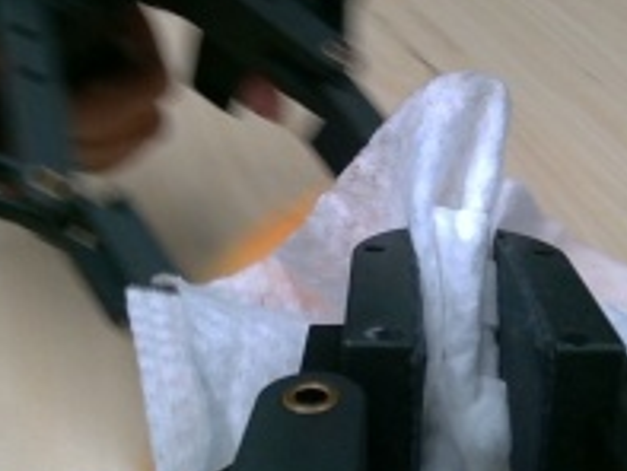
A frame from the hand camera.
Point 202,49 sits 8.1 in from the camera.
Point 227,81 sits 8.2 in from the camera.
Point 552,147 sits 12.9 in from the camera.
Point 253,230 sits 11.6 in from the camera.
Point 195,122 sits 14.0 in from the camera.
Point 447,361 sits 3.5 in from the camera.
